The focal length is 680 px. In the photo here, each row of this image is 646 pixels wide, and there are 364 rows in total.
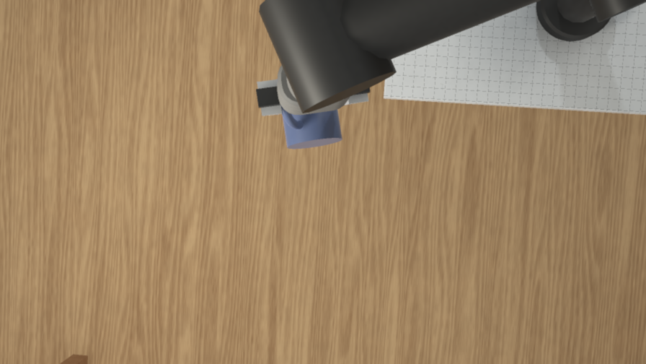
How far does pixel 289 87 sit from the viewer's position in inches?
24.99

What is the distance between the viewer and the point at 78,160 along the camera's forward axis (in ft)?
6.569

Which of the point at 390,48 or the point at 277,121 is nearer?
the point at 390,48

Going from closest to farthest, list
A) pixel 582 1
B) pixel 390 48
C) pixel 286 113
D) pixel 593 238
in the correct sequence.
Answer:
pixel 390 48 < pixel 286 113 < pixel 582 1 < pixel 593 238

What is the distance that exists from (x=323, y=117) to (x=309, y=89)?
28.0cm

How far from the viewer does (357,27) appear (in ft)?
1.601

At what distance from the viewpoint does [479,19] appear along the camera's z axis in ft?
1.560

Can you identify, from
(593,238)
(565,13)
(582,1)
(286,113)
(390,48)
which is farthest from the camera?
(593,238)

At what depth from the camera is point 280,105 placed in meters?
0.705

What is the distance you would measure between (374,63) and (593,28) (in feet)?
1.966

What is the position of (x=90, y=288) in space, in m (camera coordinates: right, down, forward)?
(-0.692, 0.317, 2.023)

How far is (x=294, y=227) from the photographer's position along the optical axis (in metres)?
1.966

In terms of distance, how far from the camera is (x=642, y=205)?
188.9 cm

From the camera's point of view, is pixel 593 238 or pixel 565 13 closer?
pixel 565 13

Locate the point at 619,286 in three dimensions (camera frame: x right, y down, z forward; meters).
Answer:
(0.833, 0.292, 1.907)

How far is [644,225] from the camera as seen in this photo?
1.892 metres

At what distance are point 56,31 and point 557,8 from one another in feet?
4.981

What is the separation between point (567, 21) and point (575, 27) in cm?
1.4

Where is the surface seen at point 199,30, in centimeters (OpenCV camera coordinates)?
(-35.5, -43.4, 195.3)

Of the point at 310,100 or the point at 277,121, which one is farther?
the point at 277,121

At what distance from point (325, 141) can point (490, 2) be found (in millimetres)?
373

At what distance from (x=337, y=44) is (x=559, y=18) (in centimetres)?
59.6

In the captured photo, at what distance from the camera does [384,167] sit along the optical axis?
193.6 centimetres
